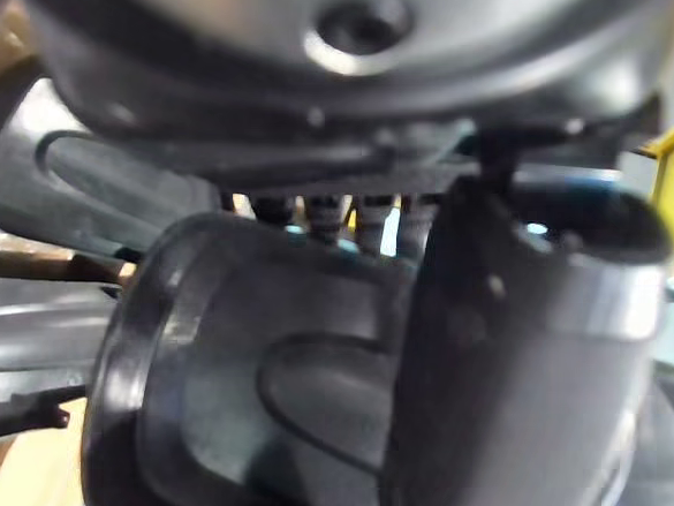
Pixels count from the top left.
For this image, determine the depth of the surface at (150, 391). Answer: 92 mm
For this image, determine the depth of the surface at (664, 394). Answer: 142 mm
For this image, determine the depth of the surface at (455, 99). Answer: 47 mm
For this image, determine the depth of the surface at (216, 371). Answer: 93 mm
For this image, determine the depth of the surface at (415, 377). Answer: 64 mm
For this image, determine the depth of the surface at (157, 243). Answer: 97 mm
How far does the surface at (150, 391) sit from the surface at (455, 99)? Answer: 98 mm
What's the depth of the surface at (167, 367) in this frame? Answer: 93 mm
